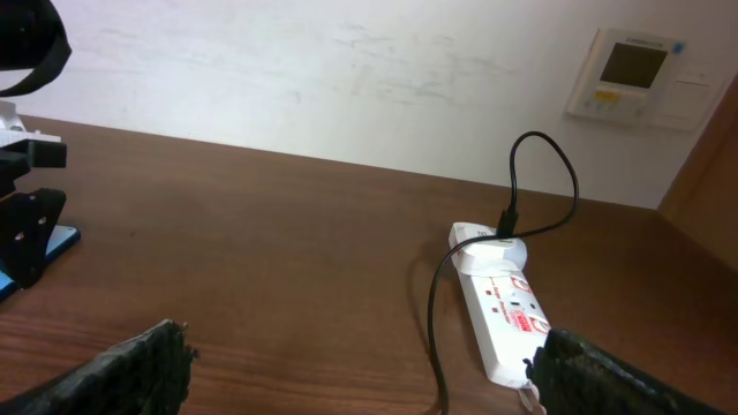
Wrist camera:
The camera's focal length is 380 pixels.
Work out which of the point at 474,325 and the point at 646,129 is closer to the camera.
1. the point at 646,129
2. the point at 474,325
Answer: 2
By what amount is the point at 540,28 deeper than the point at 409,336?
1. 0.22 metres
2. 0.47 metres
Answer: 1
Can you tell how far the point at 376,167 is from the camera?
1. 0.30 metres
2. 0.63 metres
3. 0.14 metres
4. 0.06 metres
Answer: 2
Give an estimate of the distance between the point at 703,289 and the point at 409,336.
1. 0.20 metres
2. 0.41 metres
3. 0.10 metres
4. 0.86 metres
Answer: 2
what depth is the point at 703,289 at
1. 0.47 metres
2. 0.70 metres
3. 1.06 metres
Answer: 1
